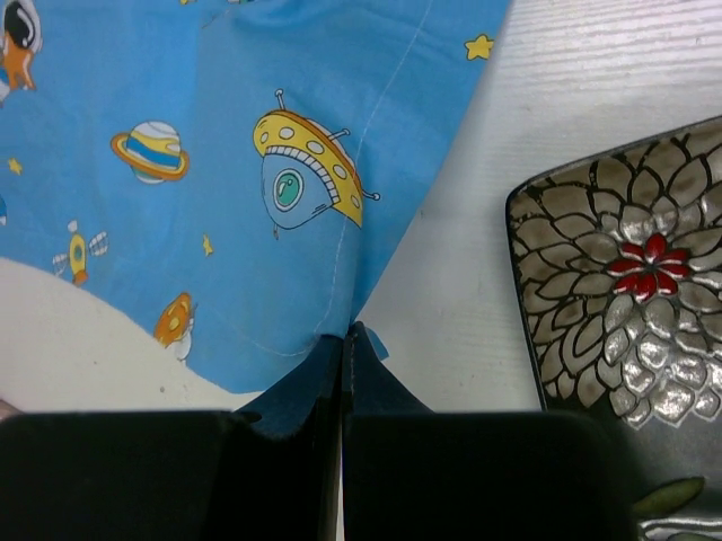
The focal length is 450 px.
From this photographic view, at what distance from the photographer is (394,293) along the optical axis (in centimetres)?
23.6

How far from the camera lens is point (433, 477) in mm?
31

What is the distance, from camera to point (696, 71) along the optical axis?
6.50 inches

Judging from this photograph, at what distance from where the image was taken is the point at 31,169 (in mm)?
318

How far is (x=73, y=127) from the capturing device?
0.293 meters

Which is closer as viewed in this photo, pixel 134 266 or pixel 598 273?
pixel 598 273

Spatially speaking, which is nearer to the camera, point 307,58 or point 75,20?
point 307,58

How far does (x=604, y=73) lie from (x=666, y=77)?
0.022 m

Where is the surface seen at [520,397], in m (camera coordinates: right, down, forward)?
(0.080, 0.063, 0.225)

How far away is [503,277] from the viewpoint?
21.2 centimetres

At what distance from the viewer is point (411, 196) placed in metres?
0.212

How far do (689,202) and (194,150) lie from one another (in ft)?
0.801

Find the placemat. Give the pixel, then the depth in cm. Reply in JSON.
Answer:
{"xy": [226, 135], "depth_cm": 23.9}

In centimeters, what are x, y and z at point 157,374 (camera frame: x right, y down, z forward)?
(-15.2, 7.5, 32.8)

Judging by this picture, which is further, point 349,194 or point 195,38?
point 195,38

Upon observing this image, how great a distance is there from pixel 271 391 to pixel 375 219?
0.138 meters

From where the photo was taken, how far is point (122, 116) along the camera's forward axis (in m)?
0.275

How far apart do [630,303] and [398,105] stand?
13.3 centimetres
